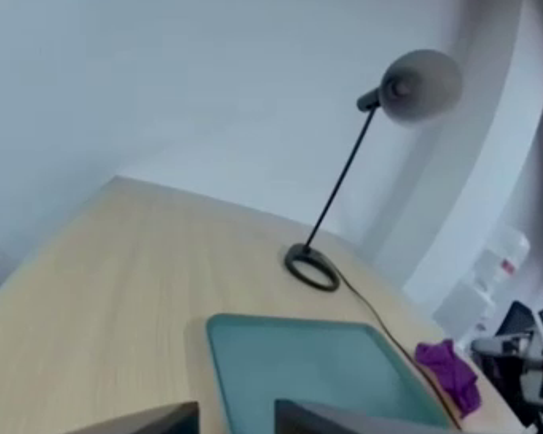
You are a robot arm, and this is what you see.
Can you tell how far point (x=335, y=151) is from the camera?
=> around 993 mm
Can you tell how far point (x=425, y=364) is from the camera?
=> around 377 mm
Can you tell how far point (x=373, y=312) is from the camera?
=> around 507 mm
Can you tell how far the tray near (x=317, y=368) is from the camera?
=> around 275 mm
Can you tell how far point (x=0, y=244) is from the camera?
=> around 593 mm
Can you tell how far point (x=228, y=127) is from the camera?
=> around 829 mm
